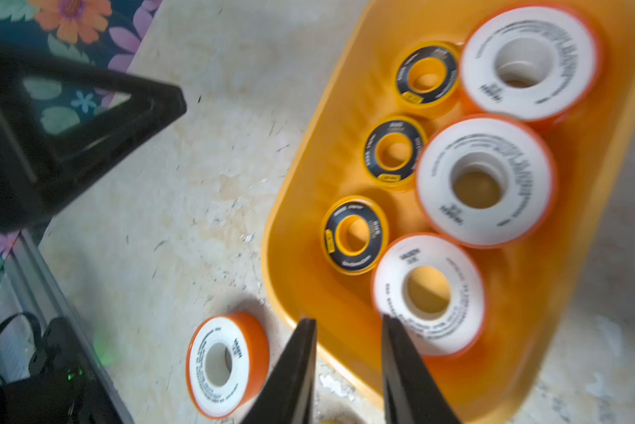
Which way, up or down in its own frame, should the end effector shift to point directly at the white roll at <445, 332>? Shift down.
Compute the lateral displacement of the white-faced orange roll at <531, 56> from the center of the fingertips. Should be 11.6 cm right.
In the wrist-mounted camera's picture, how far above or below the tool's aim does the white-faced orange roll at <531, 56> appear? Target offset 7.7 cm up.
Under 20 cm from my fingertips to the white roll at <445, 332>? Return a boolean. True
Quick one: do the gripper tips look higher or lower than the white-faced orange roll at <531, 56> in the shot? In the shot, the gripper tips appear lower than the white-faced orange roll at <531, 56>.
